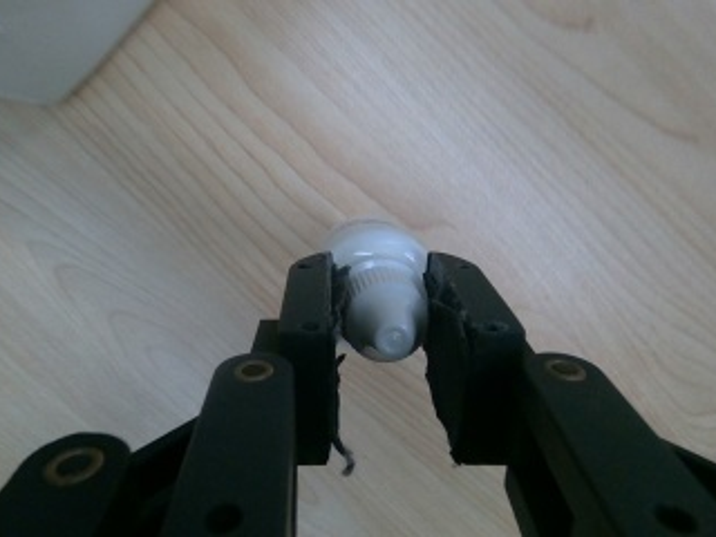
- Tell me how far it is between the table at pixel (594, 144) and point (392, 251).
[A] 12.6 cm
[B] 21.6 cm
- [A] 12.6 cm
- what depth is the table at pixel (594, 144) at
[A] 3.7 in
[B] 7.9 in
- [B] 7.9 in
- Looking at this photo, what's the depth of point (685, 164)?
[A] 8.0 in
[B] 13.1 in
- [A] 8.0 in
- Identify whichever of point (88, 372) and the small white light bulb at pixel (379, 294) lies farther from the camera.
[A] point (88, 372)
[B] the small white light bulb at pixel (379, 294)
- [A] point (88, 372)
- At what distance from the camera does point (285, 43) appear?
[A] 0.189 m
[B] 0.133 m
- [A] 0.189 m
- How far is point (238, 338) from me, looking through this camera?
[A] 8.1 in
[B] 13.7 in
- [A] 8.1 in
